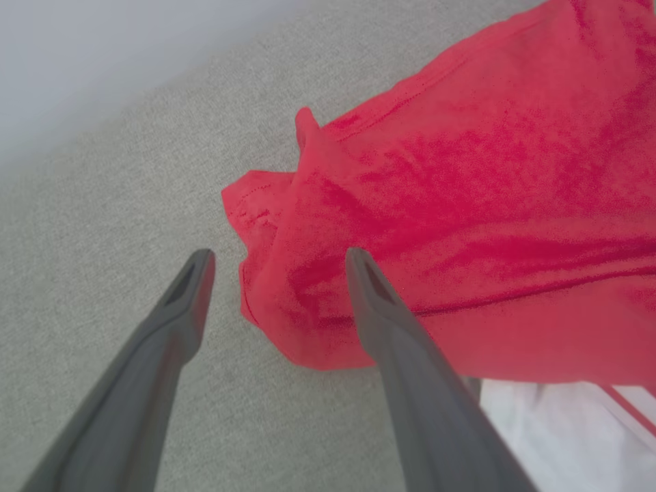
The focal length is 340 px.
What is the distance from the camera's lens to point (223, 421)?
0.175 m

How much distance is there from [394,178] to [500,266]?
71 millimetres

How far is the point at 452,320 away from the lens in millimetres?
165

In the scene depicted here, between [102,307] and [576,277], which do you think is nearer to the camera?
[576,277]

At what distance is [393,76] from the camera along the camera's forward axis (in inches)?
9.49

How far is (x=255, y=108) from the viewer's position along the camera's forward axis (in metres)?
0.243

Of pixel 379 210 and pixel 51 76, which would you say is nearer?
pixel 379 210

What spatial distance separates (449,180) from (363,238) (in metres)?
0.061

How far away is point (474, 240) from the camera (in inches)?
6.98

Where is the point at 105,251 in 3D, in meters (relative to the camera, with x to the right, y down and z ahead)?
(-0.150, 0.004, 0.210)

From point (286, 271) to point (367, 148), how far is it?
91 mm

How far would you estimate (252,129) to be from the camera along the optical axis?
0.235 m

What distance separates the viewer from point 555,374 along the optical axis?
0.146m

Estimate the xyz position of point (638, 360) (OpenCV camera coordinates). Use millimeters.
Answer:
(122, 45, 139)

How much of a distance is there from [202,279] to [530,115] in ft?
0.709

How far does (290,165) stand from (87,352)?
17.3cm

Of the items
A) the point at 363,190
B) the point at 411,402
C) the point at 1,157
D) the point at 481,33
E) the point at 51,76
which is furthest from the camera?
the point at 1,157

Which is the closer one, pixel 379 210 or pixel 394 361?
pixel 394 361

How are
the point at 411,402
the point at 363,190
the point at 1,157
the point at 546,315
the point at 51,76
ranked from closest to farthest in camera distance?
the point at 411,402, the point at 546,315, the point at 363,190, the point at 51,76, the point at 1,157

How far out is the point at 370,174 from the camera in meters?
0.192

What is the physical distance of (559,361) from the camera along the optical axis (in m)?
0.146

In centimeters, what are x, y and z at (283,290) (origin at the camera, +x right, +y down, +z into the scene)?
(-2.2, 2.2, 16.5)

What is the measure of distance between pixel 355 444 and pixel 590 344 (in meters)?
0.113
